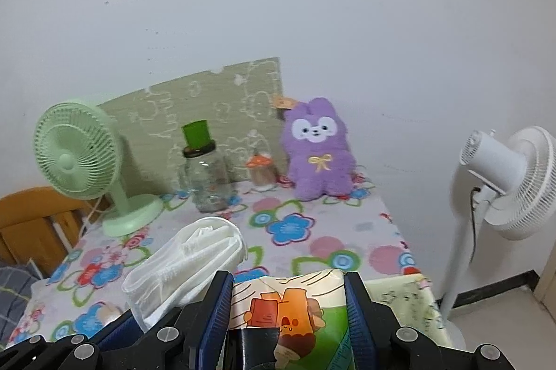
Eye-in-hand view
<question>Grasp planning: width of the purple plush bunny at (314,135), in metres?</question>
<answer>0.124 metres</answer>
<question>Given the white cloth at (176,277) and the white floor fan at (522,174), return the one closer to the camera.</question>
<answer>the white cloth</answer>
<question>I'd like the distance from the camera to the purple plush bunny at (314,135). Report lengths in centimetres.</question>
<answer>55.6 centimetres</answer>
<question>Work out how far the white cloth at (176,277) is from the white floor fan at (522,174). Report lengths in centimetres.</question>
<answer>68.9 centimetres</answer>
